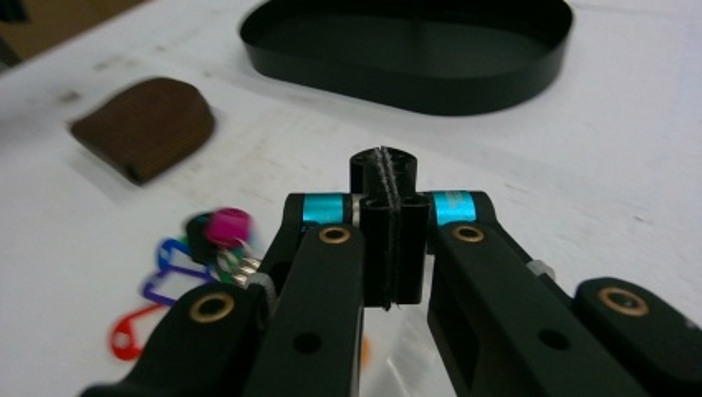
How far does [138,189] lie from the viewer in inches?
10.04

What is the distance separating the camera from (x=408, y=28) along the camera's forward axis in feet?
1.127

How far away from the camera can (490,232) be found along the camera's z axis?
7.6 centimetres

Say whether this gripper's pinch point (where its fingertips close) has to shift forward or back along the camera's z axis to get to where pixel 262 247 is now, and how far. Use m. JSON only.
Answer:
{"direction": "forward", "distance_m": 0.089}

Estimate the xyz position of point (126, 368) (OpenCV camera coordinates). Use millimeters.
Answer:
(-105, 80, 168)

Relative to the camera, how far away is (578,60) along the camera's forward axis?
0.266 meters

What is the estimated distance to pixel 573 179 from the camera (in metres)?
0.195

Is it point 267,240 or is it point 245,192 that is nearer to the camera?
point 267,240

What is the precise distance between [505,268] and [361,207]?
0.116 feet

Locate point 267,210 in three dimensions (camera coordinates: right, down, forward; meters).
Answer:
(-0.051, 0.008, 0.219)

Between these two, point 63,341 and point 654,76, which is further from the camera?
point 654,76

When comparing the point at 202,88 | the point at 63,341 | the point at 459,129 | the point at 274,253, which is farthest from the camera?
the point at 202,88

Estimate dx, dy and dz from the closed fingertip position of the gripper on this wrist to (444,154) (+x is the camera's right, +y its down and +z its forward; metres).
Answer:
(0.050, -0.034, 0.112)

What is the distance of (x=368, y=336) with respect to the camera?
15.8cm

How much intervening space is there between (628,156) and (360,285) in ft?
0.684

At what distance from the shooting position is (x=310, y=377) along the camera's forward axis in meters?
0.045

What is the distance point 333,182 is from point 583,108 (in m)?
0.168

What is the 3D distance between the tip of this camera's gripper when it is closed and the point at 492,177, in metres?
0.119

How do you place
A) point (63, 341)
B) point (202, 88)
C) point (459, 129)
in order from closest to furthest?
point (63, 341) → point (459, 129) → point (202, 88)

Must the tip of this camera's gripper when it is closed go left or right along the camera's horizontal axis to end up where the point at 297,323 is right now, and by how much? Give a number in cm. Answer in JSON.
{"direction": "left", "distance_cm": 1.7}

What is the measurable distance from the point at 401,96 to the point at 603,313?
0.217m

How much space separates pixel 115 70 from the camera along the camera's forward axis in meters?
0.409

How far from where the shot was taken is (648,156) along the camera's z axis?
196 mm

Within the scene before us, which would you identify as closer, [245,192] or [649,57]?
[245,192]

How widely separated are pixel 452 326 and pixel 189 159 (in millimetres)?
246

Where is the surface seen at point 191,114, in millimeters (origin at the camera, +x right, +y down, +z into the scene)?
(-116, -60, 260)
